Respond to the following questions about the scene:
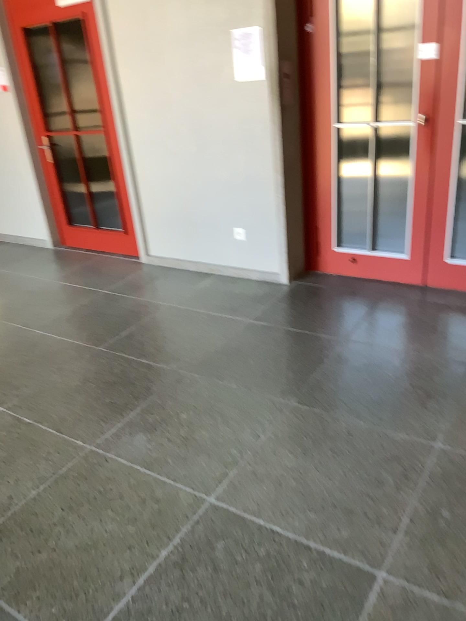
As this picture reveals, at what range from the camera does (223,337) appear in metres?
3.20

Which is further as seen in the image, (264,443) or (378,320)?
(378,320)

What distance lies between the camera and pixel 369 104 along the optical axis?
330 cm

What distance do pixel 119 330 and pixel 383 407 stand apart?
5.91 feet

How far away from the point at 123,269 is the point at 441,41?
2.90 meters

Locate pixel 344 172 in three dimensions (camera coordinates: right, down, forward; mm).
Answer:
(779, -910, 3568)

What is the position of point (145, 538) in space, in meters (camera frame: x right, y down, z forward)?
(-0.31, 0.84, 1.85)

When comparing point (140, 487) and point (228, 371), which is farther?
point (228, 371)

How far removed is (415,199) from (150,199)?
83.3 inches

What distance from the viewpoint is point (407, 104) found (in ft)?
10.4

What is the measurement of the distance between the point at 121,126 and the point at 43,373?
7.23 ft

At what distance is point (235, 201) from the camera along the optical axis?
12.7ft

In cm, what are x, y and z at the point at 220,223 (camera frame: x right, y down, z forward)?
(-9, -63, 402)

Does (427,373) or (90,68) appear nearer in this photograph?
(427,373)

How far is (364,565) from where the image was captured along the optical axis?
5.47 ft

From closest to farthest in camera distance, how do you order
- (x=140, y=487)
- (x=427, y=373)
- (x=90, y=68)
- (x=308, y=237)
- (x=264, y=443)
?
(x=140, y=487) < (x=264, y=443) < (x=427, y=373) < (x=308, y=237) < (x=90, y=68)

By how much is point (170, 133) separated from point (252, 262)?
1168mm

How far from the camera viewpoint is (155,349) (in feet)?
10.3

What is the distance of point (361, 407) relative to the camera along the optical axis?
243 centimetres

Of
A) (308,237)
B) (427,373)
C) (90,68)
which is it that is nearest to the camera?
(427,373)

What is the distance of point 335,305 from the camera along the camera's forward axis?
11.3 ft

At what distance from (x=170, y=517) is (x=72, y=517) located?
381 mm

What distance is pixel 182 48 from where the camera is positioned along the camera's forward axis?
3.61 meters
